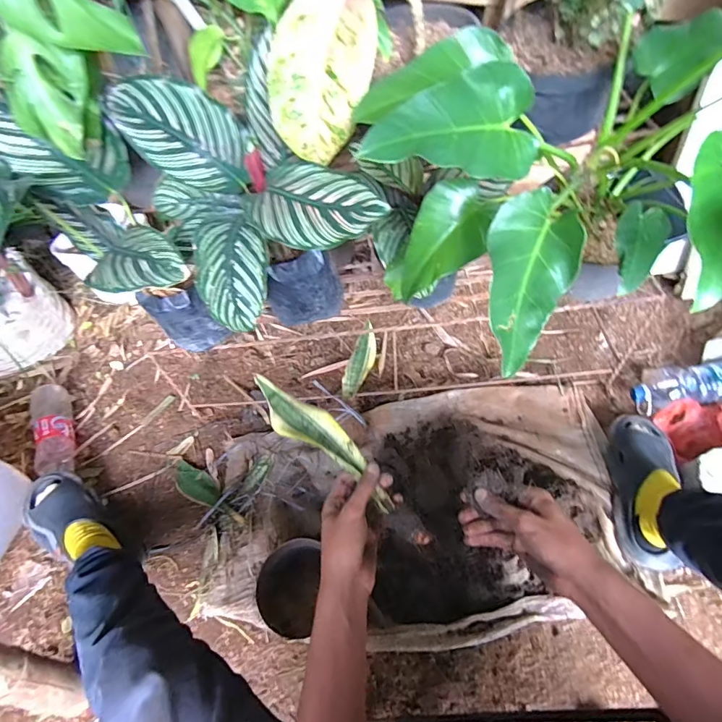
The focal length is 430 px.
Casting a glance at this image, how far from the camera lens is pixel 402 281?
0.619 meters

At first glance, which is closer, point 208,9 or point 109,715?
point 109,715

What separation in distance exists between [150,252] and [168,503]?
0.611 m

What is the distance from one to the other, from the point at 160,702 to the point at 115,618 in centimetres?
16.8

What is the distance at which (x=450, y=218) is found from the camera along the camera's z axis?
568mm

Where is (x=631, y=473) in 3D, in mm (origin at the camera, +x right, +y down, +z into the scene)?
(530, 220, 832)

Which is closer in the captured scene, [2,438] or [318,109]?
[318,109]

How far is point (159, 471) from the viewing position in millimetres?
1036

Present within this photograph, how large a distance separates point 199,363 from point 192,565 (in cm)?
57.1

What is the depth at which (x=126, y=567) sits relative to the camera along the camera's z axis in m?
0.736

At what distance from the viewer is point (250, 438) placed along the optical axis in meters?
1.020

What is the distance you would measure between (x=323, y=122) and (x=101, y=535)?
85.8cm

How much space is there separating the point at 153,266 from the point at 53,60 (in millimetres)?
249

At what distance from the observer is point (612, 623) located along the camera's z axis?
377mm

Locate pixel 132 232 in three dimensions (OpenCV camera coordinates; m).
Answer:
(-0.363, -0.204, 0.678)

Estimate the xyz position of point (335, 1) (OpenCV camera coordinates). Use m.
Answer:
(-0.031, -0.436, 0.517)

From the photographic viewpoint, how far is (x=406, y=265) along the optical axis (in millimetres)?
608

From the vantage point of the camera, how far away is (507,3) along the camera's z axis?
39.16 inches

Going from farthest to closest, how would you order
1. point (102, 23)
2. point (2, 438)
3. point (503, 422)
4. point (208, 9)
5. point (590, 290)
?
point (2, 438)
point (503, 422)
point (590, 290)
point (208, 9)
point (102, 23)

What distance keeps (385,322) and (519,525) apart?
88.7 cm

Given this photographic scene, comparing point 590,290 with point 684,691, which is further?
point 590,290

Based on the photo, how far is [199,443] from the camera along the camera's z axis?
106.8 centimetres

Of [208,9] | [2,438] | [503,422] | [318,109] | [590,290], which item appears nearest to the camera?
[318,109]
